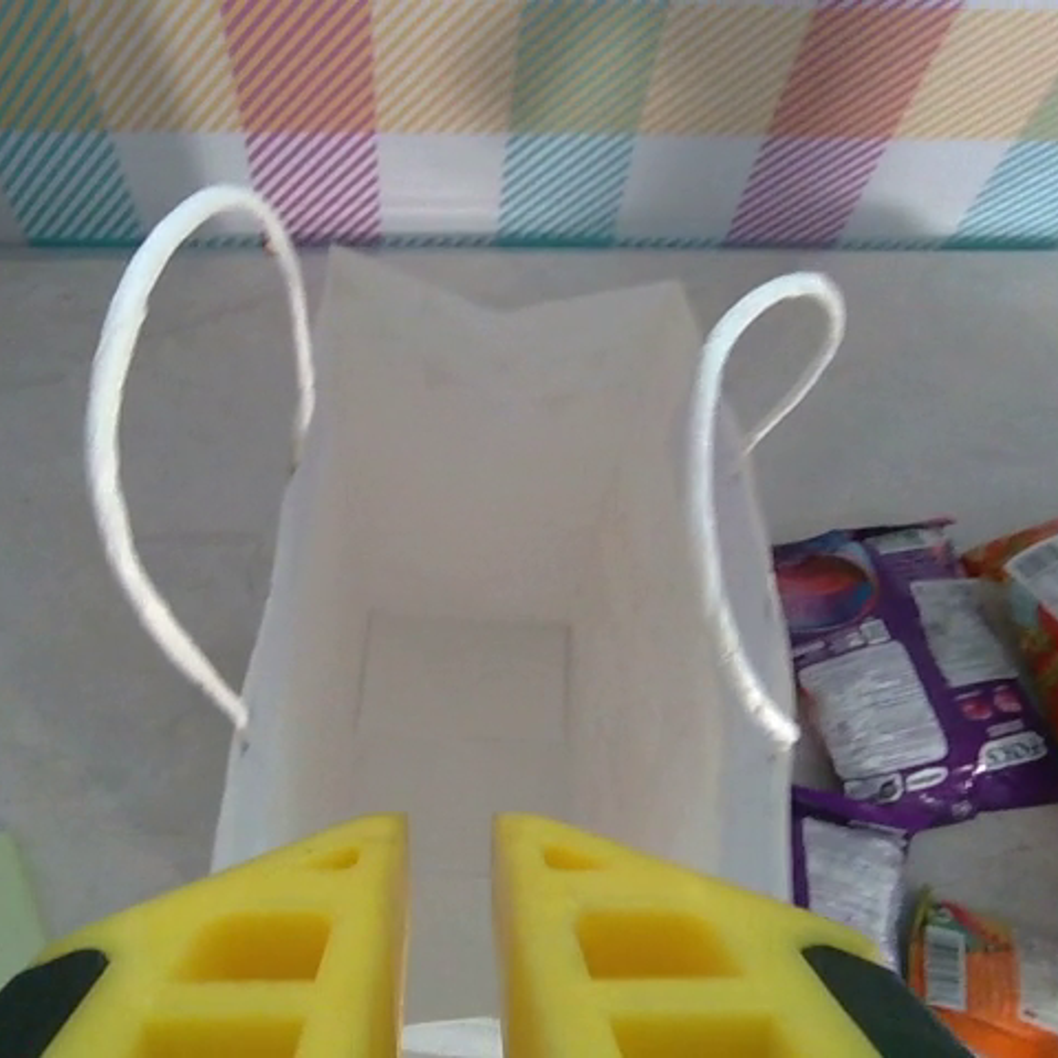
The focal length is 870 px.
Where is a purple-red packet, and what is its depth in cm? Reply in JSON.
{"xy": [924, 717], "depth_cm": 44.0}
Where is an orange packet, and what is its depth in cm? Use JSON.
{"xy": [1017, 992], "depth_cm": 37.9}
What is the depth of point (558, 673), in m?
0.478
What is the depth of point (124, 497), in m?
0.523
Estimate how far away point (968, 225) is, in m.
0.654
